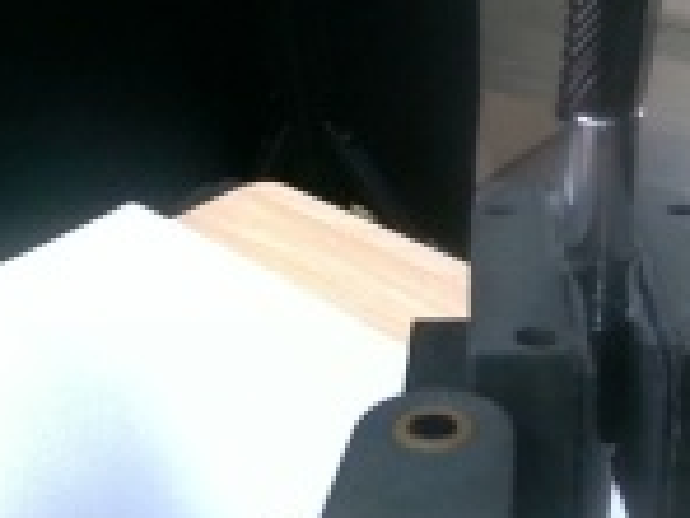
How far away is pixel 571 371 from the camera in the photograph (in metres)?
0.07

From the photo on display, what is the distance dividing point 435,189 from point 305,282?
37.85 inches

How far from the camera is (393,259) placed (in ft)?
2.06

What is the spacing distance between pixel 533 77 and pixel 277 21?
47.8cm

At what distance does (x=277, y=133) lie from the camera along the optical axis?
1.67m

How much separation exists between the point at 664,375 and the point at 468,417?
1.6 centimetres

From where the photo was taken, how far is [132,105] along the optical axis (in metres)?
1.53

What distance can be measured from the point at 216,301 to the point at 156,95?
1.02 metres

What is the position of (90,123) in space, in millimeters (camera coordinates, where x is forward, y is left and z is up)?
(1493, 351, 194)

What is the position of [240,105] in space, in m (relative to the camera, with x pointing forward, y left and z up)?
(1.649, 0.160, 0.247)

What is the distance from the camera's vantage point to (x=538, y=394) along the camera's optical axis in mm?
76

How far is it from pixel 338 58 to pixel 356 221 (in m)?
0.95

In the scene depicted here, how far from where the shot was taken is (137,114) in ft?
5.05

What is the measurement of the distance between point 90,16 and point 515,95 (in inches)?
29.32

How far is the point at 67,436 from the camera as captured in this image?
1.622 ft

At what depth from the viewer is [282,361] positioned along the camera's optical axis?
20.48 inches

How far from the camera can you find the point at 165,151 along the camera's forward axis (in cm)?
159.5

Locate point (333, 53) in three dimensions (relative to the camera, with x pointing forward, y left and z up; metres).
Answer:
(1.586, 0.013, 0.321)
